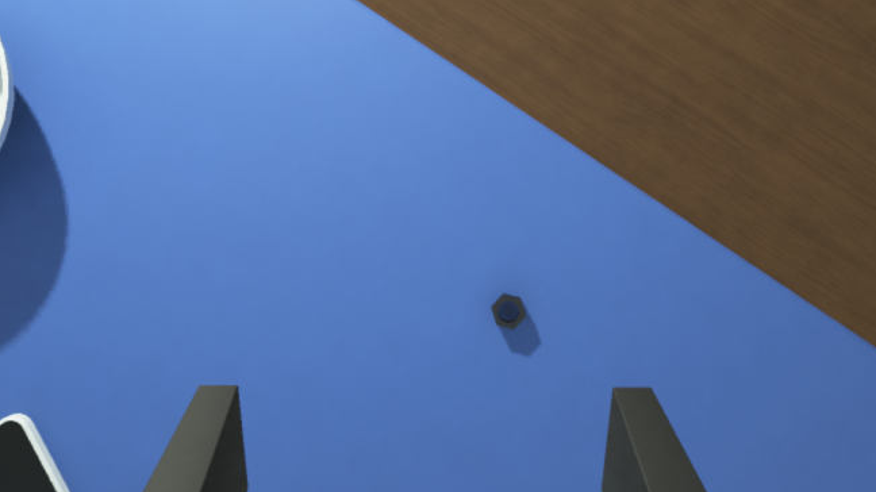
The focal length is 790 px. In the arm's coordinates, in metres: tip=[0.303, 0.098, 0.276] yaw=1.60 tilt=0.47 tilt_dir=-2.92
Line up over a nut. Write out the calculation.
Nut: at (508, 322)
Going straight down, the gripper lands at: (476, 287)
Offset right in the image ≈ 0.016 m
Offset up in the image ≈ -0.017 m
Image right, in the arm's axes = (cos(yaw), sin(yaw)) = (cos(1.60), sin(1.60)) = (-0.029, 1.000)
Image up, in the arm's axes = (-sin(yaw), cos(yaw)) = (-1.000, -0.029)
Move = offset right × image right + offset up × image up = 0.016 × (-0.029, 1.000) + (-0.017) × (-1.000, -0.029) = (0.017, 0.016) m
Goal = tip + move = (0.303, 0.098) + (0.017, 0.016) = (0.320, 0.114) m
Distance to move = √(0.017² + 0.016²) = 0.023 m
Lined up already (within 0.02 m)? 0.023 ≥ 0.02, so no
